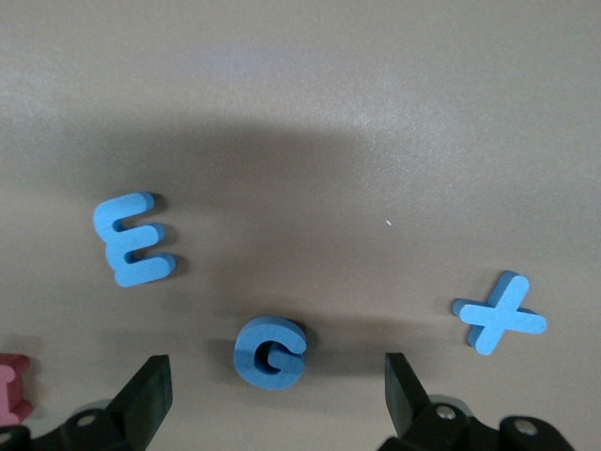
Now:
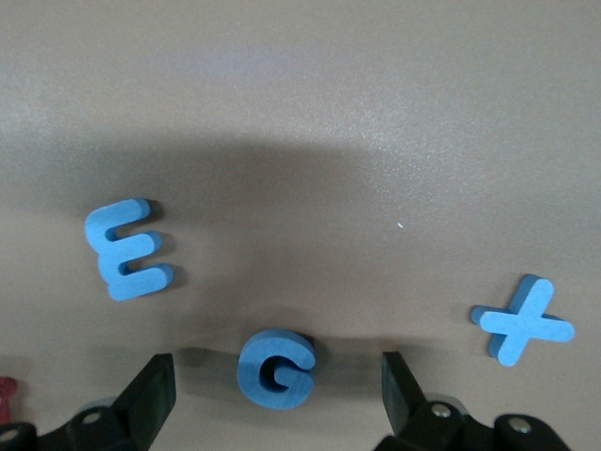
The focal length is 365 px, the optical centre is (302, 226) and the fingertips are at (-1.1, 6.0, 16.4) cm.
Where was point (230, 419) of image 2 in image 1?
[227, 397]
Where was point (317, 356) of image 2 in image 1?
[308, 341]
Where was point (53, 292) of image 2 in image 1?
[63, 278]
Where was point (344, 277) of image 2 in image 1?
[335, 270]
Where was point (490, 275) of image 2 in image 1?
[472, 271]
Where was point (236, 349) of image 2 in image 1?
[233, 333]
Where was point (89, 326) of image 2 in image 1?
[97, 310]
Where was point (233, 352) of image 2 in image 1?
[230, 337]
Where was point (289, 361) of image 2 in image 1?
[281, 346]
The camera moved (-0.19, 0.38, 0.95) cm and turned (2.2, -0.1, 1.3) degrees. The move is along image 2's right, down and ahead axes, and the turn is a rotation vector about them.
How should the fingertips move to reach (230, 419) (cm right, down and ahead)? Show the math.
In image 1: (227, 397)
Lens distortion: small
Corrected for the turn = (227, 397) rotated by (-2.2, 0.1, -1.3) degrees = (230, 416)
Shift in y = 416 − 419 = -3 px, too small to triangulate
Depth by eye ≈ 15.5 cm
Right of the camera = (x − centre x) × depth / focal length = (230 − 302) × 15.5 / 365 = -3.1 cm
Down from the camera = (y − centre y) × depth / focal length = (419 − 226) × 15.5 / 365 = 8.2 cm
From the fingertips = (right, down, depth) − fingertips = (-3.1, 8.2, 15.5) − (-1.1, 6.0, 16.4) = (-2.0, 2.2, -0.9) cm
Between the fingers? no
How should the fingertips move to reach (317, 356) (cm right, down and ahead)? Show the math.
In image 1: (308, 341)
Lens distortion: small
Corrected for the turn = (308, 341) rotated by (-2.2, 0.1, -1.3) degrees = (312, 356)
Shift in x = 312 − 317 = -5 px, too small to triangulate
Depth by eye ≈ 15.1 cm
Right of the camera = (x − centre x) × depth / focal length = (317 − 302) × 15.1 / 365 = 0.6 cm
Down from the camera = (y − centre y) × depth / focal length = (356 − 226) × 15.1 / 365 = 5.4 cm
From the fingertips = (right, down, depth) − fingertips = (0.6, 5.4, 15.1) − (-1.1, 6.0, 16.4) = (1.7, -0.6, -1.3) cm
Between the fingers? yes
